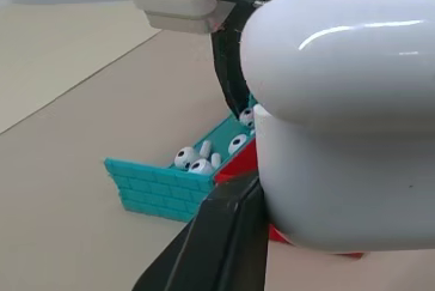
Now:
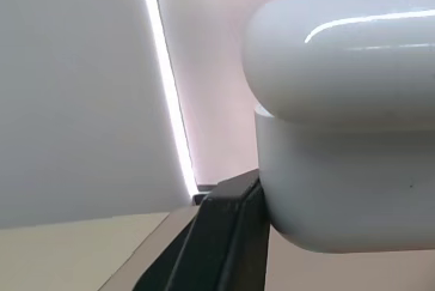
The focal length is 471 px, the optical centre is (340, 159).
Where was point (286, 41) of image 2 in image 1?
moved
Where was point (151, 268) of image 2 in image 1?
on the gripper
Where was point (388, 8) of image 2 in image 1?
moved
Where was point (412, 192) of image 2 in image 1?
moved
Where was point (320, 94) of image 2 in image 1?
moved
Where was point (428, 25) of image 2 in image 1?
moved
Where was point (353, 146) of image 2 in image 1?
moved
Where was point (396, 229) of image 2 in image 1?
moved
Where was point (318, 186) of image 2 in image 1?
moved
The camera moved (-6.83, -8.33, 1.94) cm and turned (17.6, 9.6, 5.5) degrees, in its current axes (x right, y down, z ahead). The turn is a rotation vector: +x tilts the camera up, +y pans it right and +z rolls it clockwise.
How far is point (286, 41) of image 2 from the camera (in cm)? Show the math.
Same point in image 1: it moved, so can't triangulate
Depth by eye ≈ 6.7 cm
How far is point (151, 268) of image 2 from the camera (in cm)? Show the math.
Same point in image 1: it moves with the camera, so can't triangulate
Depth by eye ≈ 6.6 cm
